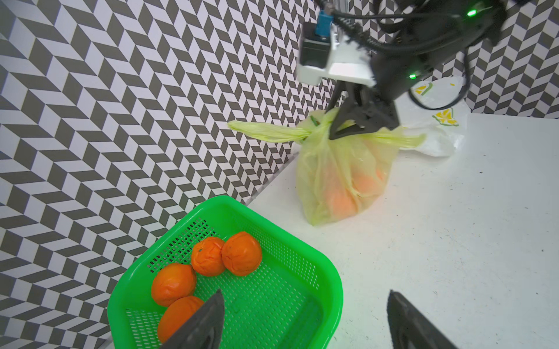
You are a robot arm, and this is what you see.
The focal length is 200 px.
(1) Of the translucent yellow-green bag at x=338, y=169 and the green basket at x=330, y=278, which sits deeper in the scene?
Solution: translucent yellow-green bag
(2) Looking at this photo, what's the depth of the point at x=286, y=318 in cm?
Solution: 32.6
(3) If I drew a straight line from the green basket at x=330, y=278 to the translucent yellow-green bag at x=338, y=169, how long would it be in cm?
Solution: 17.0
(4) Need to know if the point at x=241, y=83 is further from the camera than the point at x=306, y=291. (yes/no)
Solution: Yes.
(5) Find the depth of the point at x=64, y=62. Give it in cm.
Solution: 29.1
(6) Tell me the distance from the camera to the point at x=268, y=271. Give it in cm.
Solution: 39.2
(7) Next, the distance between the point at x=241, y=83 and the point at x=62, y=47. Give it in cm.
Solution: 28.9
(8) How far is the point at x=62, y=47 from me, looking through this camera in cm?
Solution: 28.6
